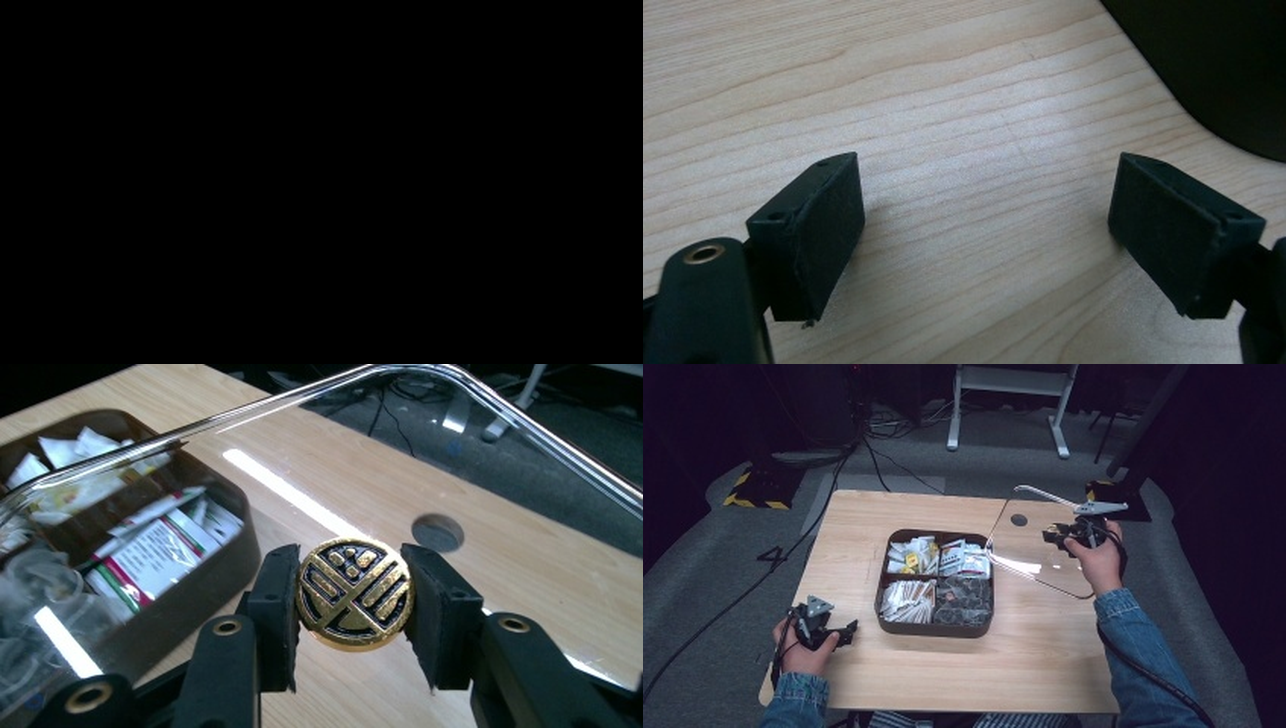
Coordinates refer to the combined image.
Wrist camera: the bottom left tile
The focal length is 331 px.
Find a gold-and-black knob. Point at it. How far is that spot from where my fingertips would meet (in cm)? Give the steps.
Where the fingertips would meet: pixel (346, 565), depth ≈ 11.2 cm
Gold-and-black knob: pixel (353, 593), depth ≈ 7.9 cm
Ahead = object depth - fingertip depth = 7.9 - 11.2 = -3.3 cm
Right of the fingertips ≈ -0.1 cm
Down from the fingertips ≈ 0.5 cm
Total distance = sqrt(ahead^2 + right^2 + down^2) = sqrt((-3.3)^2 + (-0.1)^2 + 0.5^2) = 3.3 cm
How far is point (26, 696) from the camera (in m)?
0.19
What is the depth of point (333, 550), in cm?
8.7
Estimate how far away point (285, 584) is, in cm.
7.7
